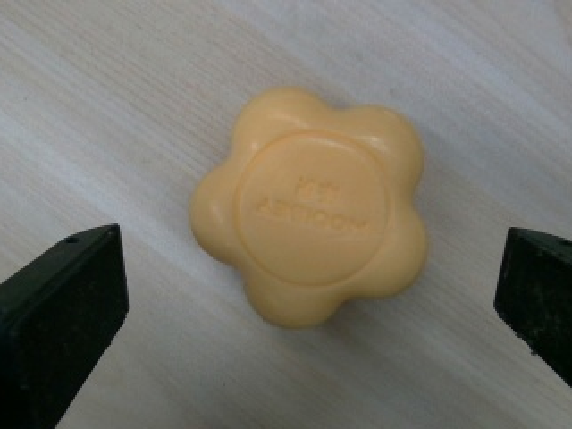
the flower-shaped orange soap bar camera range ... 10 cm
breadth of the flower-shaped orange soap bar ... 6 cm
